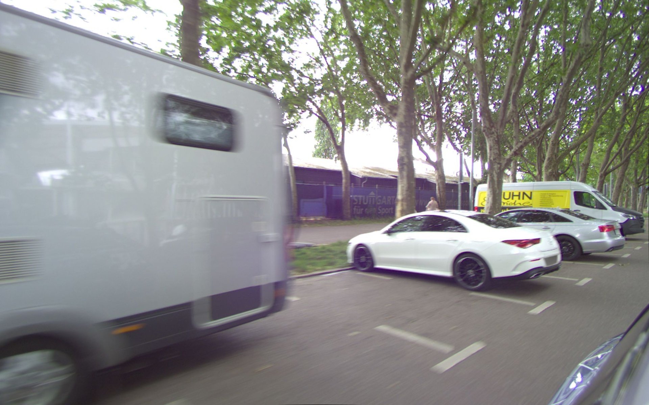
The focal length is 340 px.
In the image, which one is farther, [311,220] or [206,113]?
[311,220]

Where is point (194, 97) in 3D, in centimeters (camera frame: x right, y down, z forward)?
(-115, -90, 309)

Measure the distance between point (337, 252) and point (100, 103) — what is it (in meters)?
7.94

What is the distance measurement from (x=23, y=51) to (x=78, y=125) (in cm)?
51

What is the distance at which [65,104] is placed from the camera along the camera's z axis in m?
2.35

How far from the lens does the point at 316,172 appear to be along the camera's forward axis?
25.8 metres

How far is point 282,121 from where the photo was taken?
3819mm

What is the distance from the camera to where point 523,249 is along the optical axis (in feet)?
18.0

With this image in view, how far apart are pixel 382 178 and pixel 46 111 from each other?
27.0 meters

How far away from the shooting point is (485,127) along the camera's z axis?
53.3 feet

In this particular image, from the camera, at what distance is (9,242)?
211cm

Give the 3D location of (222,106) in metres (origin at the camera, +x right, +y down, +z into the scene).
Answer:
(-0.95, -0.86, 3.25)

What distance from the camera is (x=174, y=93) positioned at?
2.91m

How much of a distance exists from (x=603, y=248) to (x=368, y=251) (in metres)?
6.19

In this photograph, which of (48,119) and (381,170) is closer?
(48,119)

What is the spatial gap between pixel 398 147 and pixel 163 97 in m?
9.55

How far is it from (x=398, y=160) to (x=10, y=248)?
412 inches

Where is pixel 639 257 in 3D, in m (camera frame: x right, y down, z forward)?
(8.74, 1.54, 9.19)

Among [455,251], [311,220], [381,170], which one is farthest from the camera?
[381,170]

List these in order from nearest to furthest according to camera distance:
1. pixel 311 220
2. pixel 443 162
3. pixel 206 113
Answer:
1. pixel 206 113
2. pixel 311 220
3. pixel 443 162

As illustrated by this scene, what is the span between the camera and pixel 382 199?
2298 centimetres

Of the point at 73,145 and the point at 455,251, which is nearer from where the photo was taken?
the point at 73,145

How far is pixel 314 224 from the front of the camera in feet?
54.1
